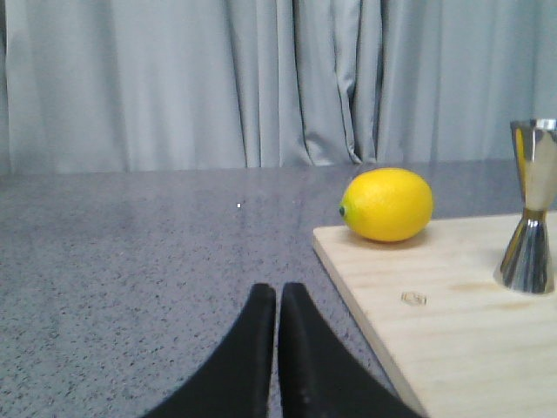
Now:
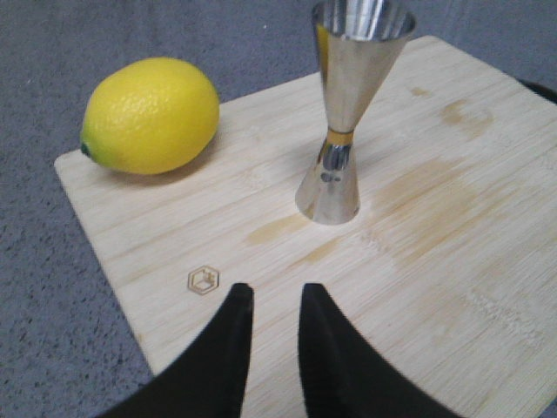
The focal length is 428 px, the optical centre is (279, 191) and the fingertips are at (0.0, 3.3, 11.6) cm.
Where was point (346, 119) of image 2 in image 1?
[539, 196]
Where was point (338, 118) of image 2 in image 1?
[532, 197]
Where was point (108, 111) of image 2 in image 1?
[361, 188]
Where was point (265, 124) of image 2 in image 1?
[467, 234]
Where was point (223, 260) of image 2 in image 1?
[430, 293]
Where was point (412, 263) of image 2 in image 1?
out of view
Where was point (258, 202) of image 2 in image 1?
[460, 271]
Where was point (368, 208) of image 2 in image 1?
out of view
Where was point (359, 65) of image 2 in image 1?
[549, 150]
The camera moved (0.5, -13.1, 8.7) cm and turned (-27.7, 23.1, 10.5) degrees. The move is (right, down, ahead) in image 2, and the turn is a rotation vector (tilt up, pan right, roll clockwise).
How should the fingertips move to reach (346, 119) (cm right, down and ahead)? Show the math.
Same point in image 1: (539, 196)
Lens distortion: small
Without the rotation = (539, 196) rotated by (27.7, -23.1, -10.5) degrees = (335, -47)
Shift in y = -47 - 119 = -166 px
Pixels from centre = -47 - 191 = -238 px
Depth = (focal length * move down - pixels from centre * move ahead) / shift = (428 * (-13.1) - (-238) * 8.7) / (-166) = (-5606.8 - (-2070.6)) / (-166) = -3536.2 / (-166) = 21.3 cm
Right of the camera = (x - centre x) * depth / focal length = (346 - 279) * 21.3 / 428 = 3.3 cm
Down from the camera = (y - centre y) * depth / focal length = (119 - 191) * 21.3 / 428 = -3.6 cm
Offset = (right, down, depth) - fingertips = (3.3, -3.6, 21.3) - (0.0, 3.3, 11.6) = (3.3, -6.9, 9.7) cm
Would the fingertips close on that exact spot? no
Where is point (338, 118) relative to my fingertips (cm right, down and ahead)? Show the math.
Same point in image 1: (532, 197)
Lens distortion: small
Without the rotation = (532, 197) rotated by (27.7, -23.1, -10.5) degrees = (329, -45)
Shift in y = -45 - 118 = -163 px
Pixels from centre = -45 - 191 = -236 px
Depth = (focal length * move down - pixels from centre * move ahead) / shift = (428 * (-13.1) - (-236) * 8.7) / (-163) = (-5606.8 - (-2053.2)) / (-163) = -3553.6 / (-163) = 21.8 cm
Right of the camera = (x - centre x) * depth / focal length = (338 - 279) * 21.8 / 428 = 3.0 cm
Down from the camera = (y - centre y) * depth / focal length = (118 - 191) * 21.8 / 428 = -3.7 cm
Offset = (right, down, depth) - fingertips = (3.0, -3.7, 21.8) - (0.0, 3.3, 11.6) = (3.0, -7.0, 10.2) cm
Would the fingertips close on that exact spot? no
